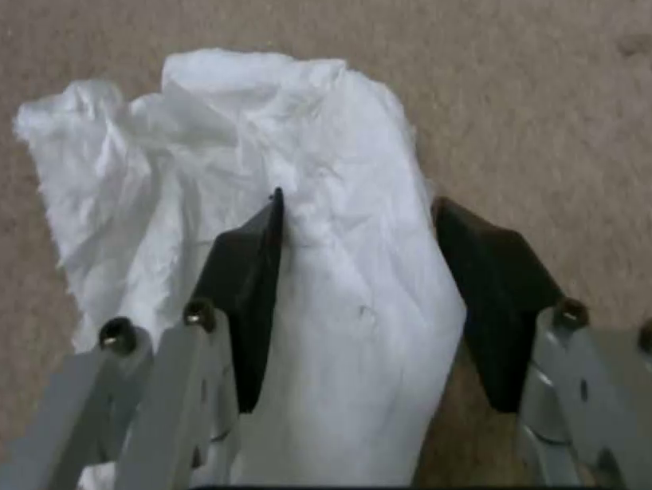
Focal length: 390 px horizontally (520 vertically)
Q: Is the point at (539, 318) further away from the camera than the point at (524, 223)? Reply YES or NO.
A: NO
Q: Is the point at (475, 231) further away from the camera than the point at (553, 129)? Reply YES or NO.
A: NO
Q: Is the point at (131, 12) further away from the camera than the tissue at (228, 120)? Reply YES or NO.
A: YES
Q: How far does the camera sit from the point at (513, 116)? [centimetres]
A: 16.1
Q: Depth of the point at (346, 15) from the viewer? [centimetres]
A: 17.4
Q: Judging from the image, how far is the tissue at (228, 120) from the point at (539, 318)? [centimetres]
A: 11.6
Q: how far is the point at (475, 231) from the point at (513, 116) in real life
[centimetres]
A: 6.7
